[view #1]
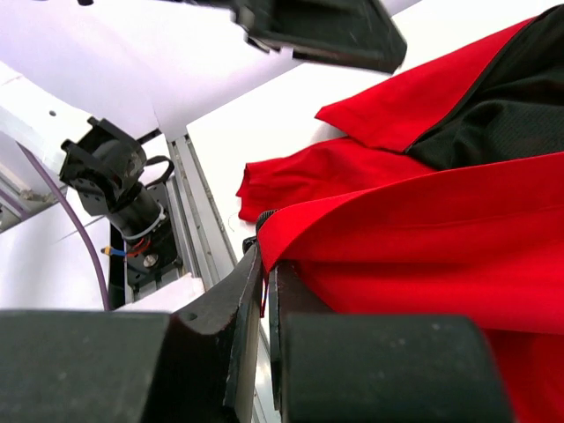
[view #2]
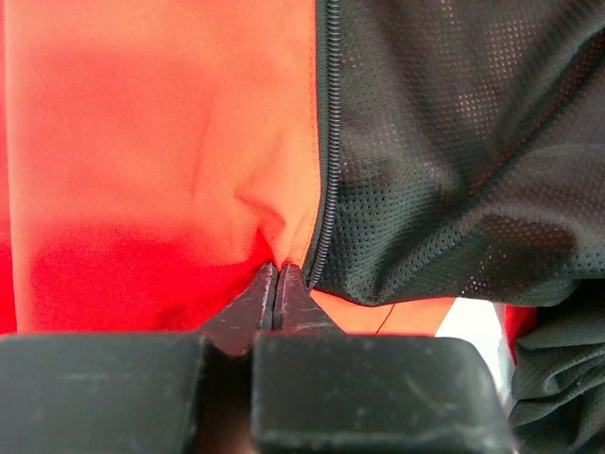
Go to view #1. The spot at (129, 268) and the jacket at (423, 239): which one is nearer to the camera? The jacket at (423, 239)
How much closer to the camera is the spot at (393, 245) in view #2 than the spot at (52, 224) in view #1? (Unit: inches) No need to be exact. 17 inches
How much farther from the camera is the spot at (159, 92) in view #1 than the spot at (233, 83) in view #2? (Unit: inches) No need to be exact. 21 inches
